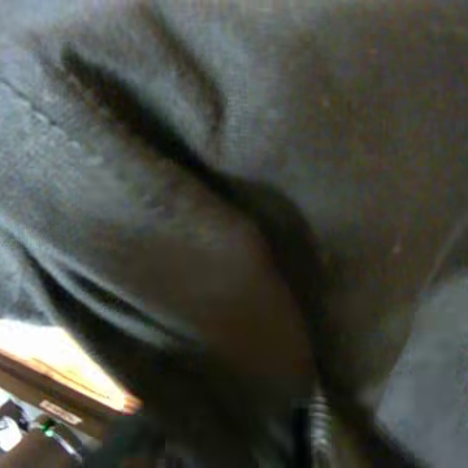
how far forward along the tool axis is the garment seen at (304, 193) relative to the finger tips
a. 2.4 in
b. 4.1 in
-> a
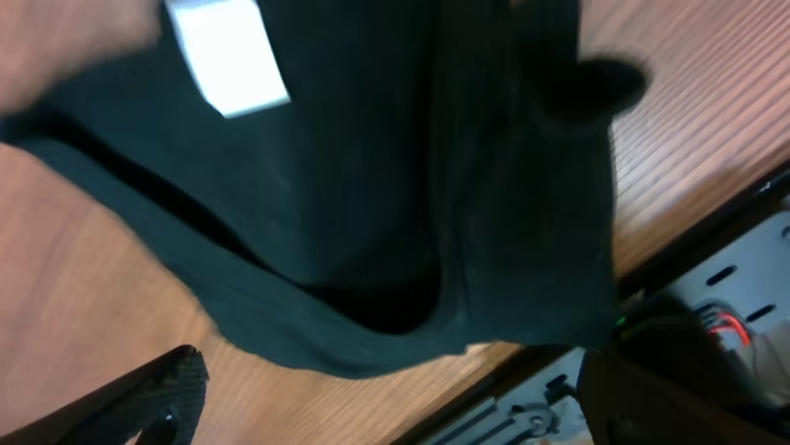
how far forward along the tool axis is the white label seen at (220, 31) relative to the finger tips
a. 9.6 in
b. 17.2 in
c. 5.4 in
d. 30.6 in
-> c
